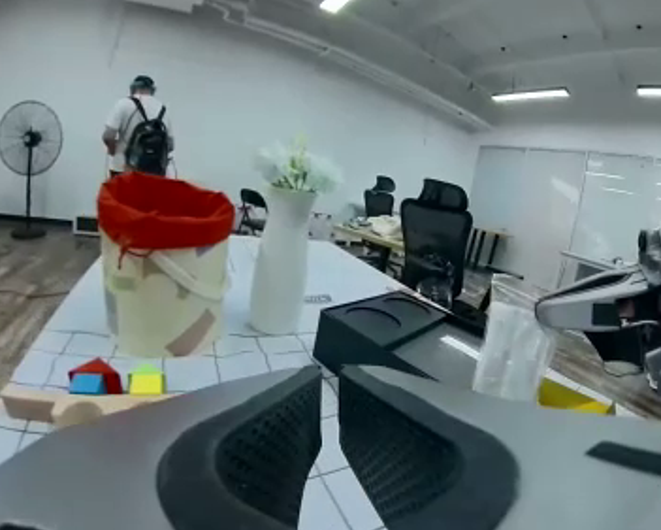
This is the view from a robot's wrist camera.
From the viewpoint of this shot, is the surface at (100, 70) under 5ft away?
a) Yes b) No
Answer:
b
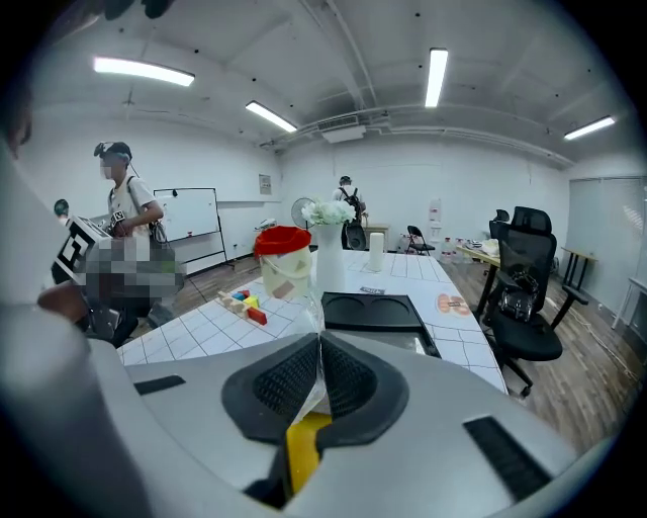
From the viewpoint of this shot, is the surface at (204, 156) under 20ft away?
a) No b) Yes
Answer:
b
